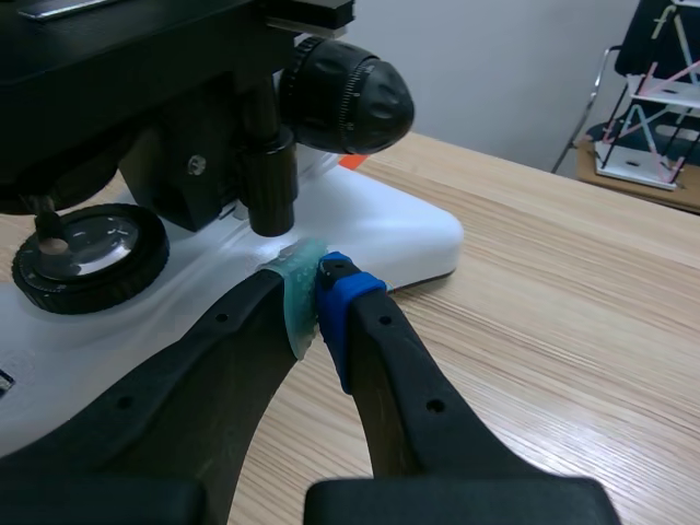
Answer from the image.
Judging by eye, the flat black microscope stage seen at x=111, y=45 is 10.4 cm from the camera.
The z-distance from the camera to the stiff black cylindrical stage knob seen at x=268, y=176 is 17.9 cm.
Straight-line distance, the stiff black cylindrical stage knob seen at x=268, y=176 to the spot at pixel x=415, y=136: 30.2 cm.
Between the flat black microscope stage seen at x=111, y=45 and the spot at pixel x=468, y=386, the distance is 22.6 cm.
The spot at pixel x=314, y=307 has a depth from the camera of 12.6 cm.
